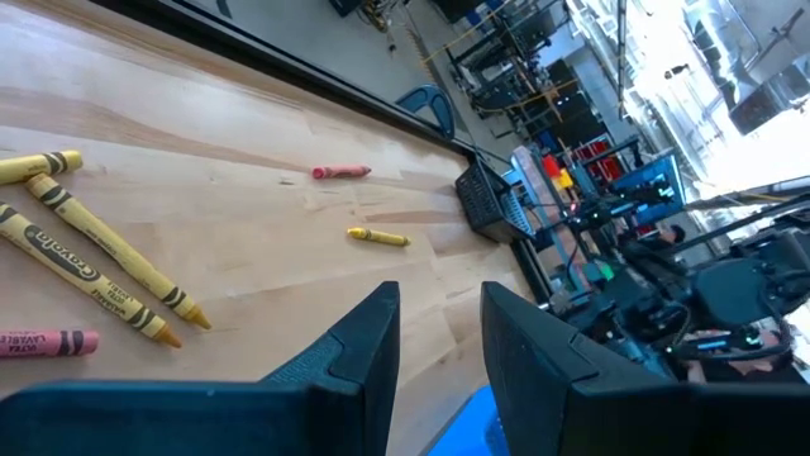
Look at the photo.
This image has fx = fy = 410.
Question: I'm trying to aim at the pink crayon @ (20, 342) — tell me the sideways and up/down shift.
A: right 140 millimetres; up 26 millimetres
B: left 140 millimetres; up 26 millimetres
C: left 140 millimetres; down 26 millimetres
D: right 140 millimetres; down 26 millimetres
Answer: C

Question: Determine the vertical component, in the gripper camera image, of the yellow crayon @ (46, 189)'s offset from the gripper's pointing line. (in millimetres)
Answer: up 15 millimetres

Question: Is the yellow crayon @ (46, 189) left or right of the gripper, and by how much?
A: right 157 millimetres
B: left 157 millimetres
Answer: B

Question: What is the remaining forward travel for the fingers to reach the pink crayon @ (20, 342)?
A: 4 millimetres
B: 18 millimetres
C: 8 millimetres
Answer: B

Question: what depth is the yellow crayon @ (46, 189) at
A: 240 millimetres
B: 164 millimetres
C: 349 millimetres
D: 113 millimetres
Answer: B

